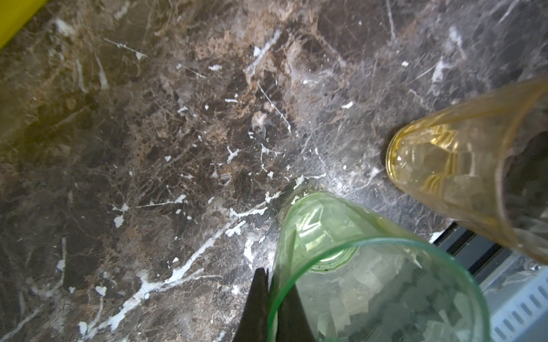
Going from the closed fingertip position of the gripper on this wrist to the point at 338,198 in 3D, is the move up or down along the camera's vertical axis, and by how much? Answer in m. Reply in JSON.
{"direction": "up", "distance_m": 0.028}

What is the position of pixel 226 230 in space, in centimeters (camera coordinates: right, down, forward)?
(-4.1, 5.0, 17.1)

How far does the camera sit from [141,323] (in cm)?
17.7

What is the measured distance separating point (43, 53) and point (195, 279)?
0.210 m

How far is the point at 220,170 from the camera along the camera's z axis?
16.5 cm

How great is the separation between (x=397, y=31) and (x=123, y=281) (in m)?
0.310

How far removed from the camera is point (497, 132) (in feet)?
0.272

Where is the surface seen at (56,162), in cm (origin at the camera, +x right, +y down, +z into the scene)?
(-17.9, -0.6, 15.9)

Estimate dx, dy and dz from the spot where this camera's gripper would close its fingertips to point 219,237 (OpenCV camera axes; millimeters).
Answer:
(-47, 5, 77)

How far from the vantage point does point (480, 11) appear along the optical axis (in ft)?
0.524

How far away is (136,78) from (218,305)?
0.196 metres

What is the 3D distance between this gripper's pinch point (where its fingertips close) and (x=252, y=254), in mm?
84

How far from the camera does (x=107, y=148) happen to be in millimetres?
160

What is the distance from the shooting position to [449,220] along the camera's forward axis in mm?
179

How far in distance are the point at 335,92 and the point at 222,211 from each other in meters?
0.136

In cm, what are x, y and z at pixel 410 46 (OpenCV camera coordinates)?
(11.5, -9.7, 16.0)

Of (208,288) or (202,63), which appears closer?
(202,63)

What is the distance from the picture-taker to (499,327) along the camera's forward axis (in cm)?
18.8

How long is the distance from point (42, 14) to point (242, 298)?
26.9 centimetres

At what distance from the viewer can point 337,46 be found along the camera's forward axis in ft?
0.519

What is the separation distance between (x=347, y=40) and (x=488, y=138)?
0.385 ft

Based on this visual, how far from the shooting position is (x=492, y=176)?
0.273ft

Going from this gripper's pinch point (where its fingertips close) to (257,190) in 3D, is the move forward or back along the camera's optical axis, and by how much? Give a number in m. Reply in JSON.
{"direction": "forward", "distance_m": 0.074}
